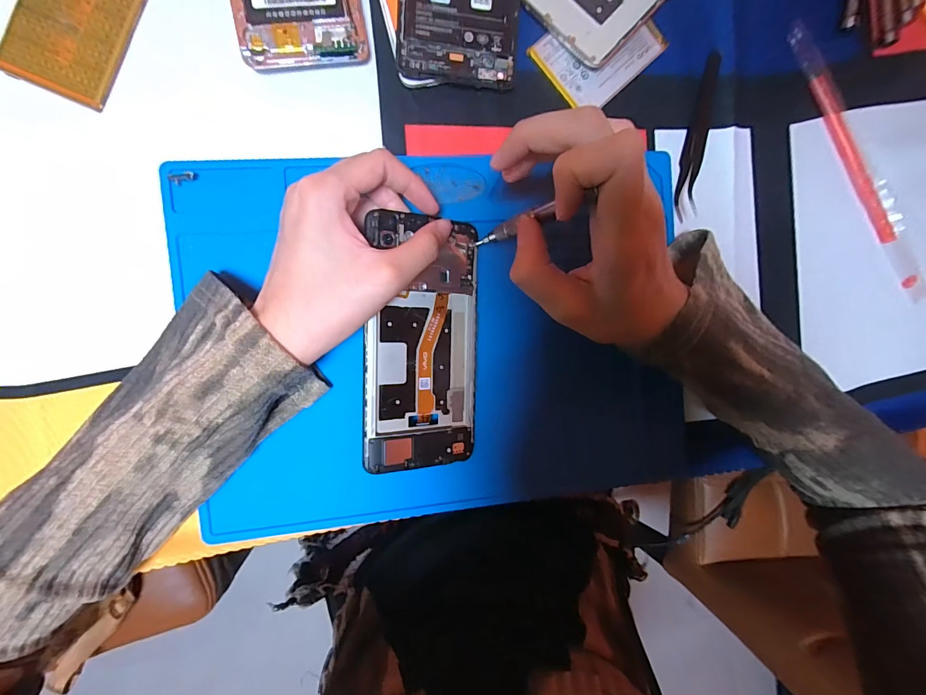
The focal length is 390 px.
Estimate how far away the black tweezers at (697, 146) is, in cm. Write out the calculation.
Opposite edges: (718, 51), (677, 215)
True size parallel to the image plane ≈ 11.5 cm
Size in pixels = √((718 - 677)² + (215 - 51)²) = 169 px
Distance from the camera = focal length · true size / size in pixels = 390 · 11.5 / 169 = 26.5 cm
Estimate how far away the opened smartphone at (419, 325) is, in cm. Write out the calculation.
Opposite edges: (419, 215), (419, 468)
True size parallel to the image plane ≈ 15.3 cm
Size in pixels = 468 - 215 = 253 px
Distance from the camera = focal length · true size / size in pixels = 390 · 15.3 / 253 = 23.6 cm
